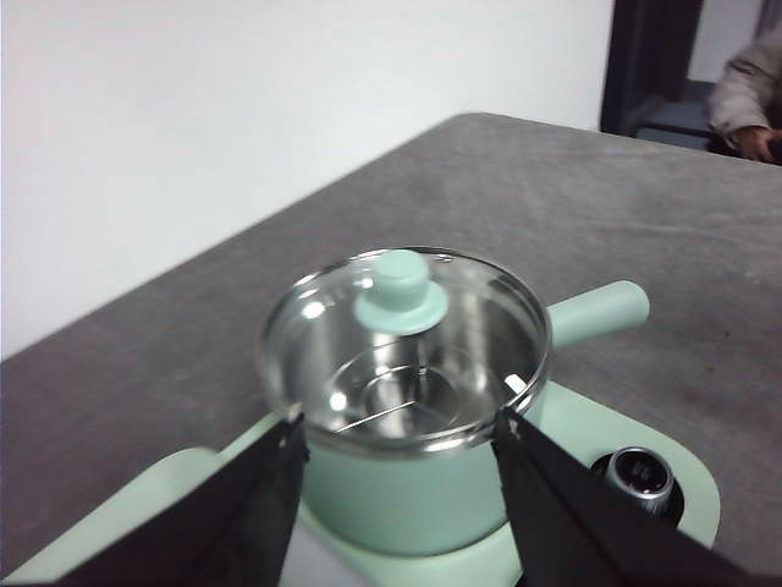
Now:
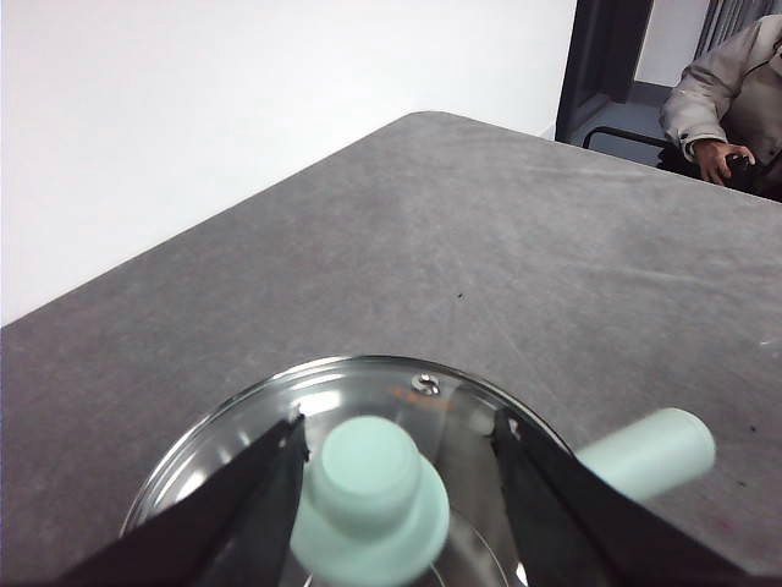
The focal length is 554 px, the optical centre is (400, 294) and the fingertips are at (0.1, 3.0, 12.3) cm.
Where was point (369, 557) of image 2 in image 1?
[400, 318]
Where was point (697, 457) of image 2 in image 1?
[635, 312]
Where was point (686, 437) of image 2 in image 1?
[627, 298]
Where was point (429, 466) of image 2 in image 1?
[437, 285]
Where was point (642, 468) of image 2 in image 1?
[587, 317]
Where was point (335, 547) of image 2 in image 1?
[381, 315]
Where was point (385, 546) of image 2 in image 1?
[409, 313]
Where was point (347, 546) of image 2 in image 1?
[388, 314]
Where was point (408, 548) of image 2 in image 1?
[422, 316]
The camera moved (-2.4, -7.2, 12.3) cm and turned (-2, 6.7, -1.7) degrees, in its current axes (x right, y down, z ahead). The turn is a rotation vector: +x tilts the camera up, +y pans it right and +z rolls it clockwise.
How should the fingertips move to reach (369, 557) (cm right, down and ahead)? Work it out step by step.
In image 1: (400, 318)
Lens distortion: small
Corrected for the turn = (400, 318) rotated by (2, -6.7, 1.7) degrees = (335, 298)
Disparity in y = 298 - 557 = -259 px
Pixels from centre = 298 - 294 = 4 px
Depth = (focal length · move down - pixels from centre · move ahead) / disparity = (554 · (-7.2) - 4 · 12.3) / (-259) = (-3988.8 - 49.2) / (-259) = -4038 / (-259) = 15.6 cm
Right of the camera = (x - centre x) · depth / focal length = (369 - 400) · 15.6 / 554 = -0.9 cm
Down from the camera = (y - centre y) · depth / focal length = (557 - 294) · 15.6 / 554 = 7.4 cm
Offset = (right, down, depth) - fingertips = (-0.9, 7.4, 15.6) - (0.1, 3.0, 12.3) = (-1.0, 4.4, 3.3) cm
Would the fingertips close on that exact spot? no
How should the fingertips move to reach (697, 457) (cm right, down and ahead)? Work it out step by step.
In image 1: (635, 312)
Lens distortion: small
Corrected for the turn = (635, 312) rotated by (2, -6.7, 1.7) degrees = (561, 298)
Disparity in y = 298 - 457 = -159 px
Pixels from centre = 298 - 294 = 4 px
Depth = (focal length · move down - pixels from centre · move ahead) / disparity = (554 · (-7.2) - 4 · 12.3) / (-159) = (-3988.8 - 49.2) / (-159) = -4038 / (-159) = 25.4 cm
Right of the camera = (x - centre x) · depth / focal length = (697 - 400) · 25.4 / 554 = 13.6 cm
Down from the camera = (y - centre y) · depth / focal length = (457 - 294) · 25.4 / 554 = 7.5 cm
Offset = (right, down, depth) - fingertips = (13.6, 7.5, 25.4) - (0.1, 3.0, 12.3) = (13.5, 4.5, 13.1) cm
Would the fingertips close on that exact spot? no
